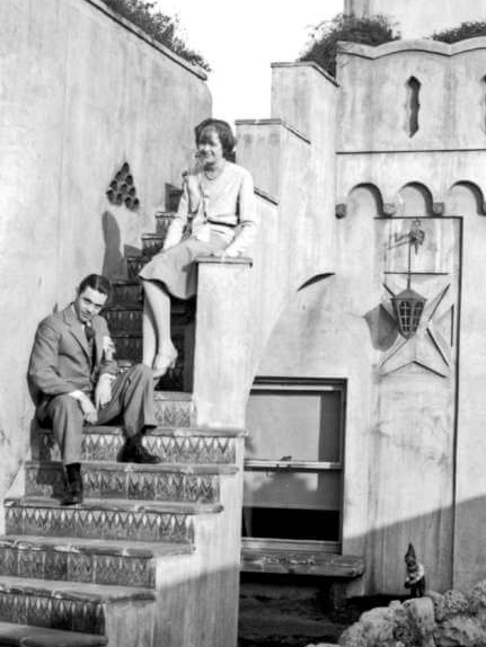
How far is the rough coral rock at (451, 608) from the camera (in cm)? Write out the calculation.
Endpoints: (434, 608), (473, 599)
Real size ≈ 31.3 cm
Size in pixels = √((473 - 434)² + (608 - 599)²) = 40 px
Focal length ≈ 1550 px
Distance = focal length · real size / size in pixels = 1550 · 31.3 / 40 = 1212.9 cm
